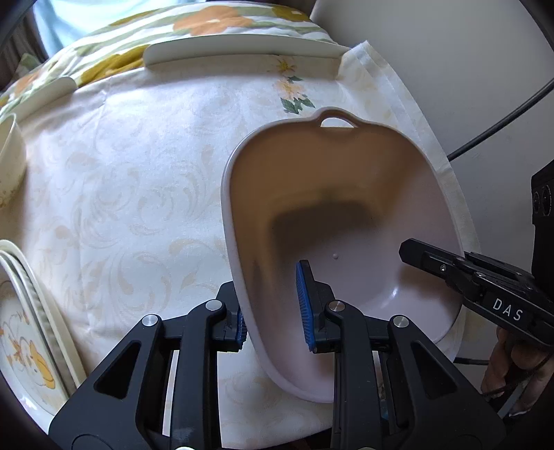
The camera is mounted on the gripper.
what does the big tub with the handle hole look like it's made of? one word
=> plastic
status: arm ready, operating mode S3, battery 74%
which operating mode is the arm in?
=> the arm is in operating mode S3.
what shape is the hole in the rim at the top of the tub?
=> it's roughly a half-moon shape.
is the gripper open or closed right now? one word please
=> open
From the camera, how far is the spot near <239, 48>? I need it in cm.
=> 19.7 cm
